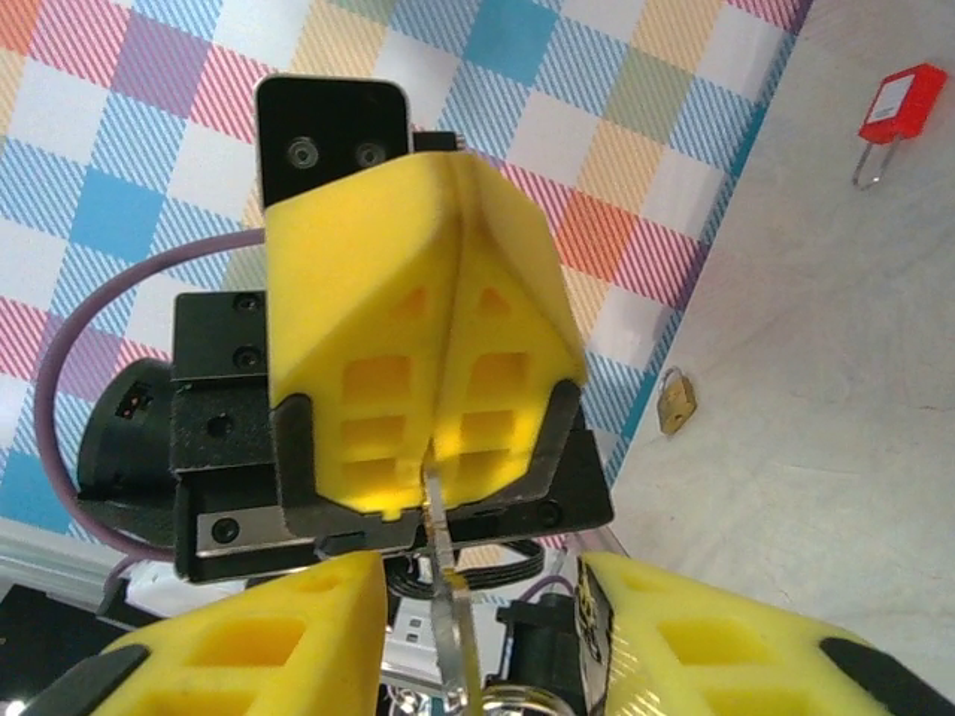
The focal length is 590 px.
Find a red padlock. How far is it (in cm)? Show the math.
Pixel: (906, 96)
Edge pixels: (866, 112), (915, 136)
Size in pixels = √((915 - 866)² + (136 - 112)²) = 55 px
Real size ≈ 4.0 cm
Depth = focal length × real size / size in pixels = 590 × 4.0 / 55 = 42.9 cm
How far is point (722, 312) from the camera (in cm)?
58.8
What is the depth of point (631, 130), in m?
0.695
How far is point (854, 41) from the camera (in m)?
0.531
